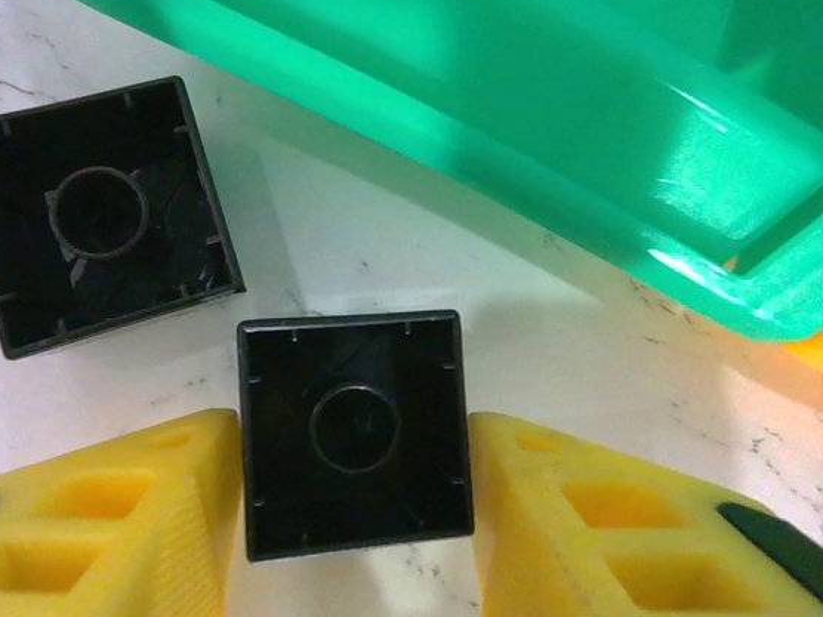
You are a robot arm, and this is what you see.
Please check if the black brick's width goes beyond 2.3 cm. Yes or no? yes
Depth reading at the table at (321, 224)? 10.6 cm
